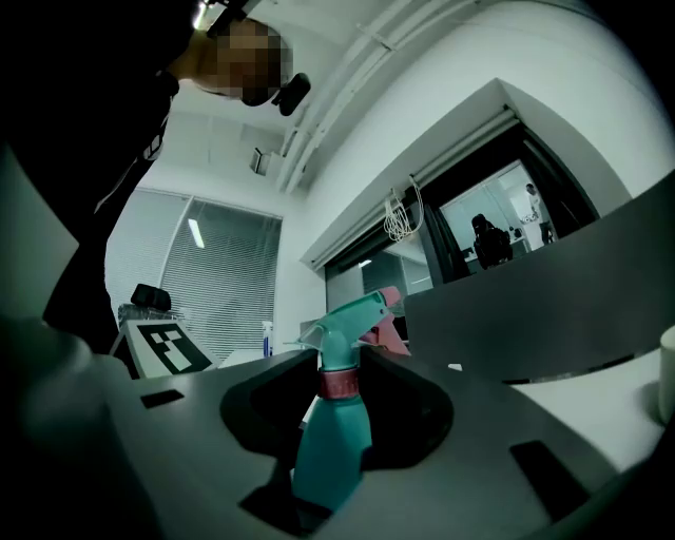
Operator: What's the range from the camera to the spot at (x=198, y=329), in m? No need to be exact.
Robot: 1.15 m from the camera.
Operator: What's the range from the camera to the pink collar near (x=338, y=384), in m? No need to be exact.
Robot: 0.09 m from the camera.
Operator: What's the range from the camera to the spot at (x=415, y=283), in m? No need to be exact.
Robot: 1.64 m from the camera.
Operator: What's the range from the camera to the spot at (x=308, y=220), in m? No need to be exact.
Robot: 1.86 m from the camera.
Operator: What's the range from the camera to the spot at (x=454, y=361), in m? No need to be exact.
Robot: 0.30 m from the camera.
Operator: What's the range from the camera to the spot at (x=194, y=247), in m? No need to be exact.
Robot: 1.32 m from the camera.
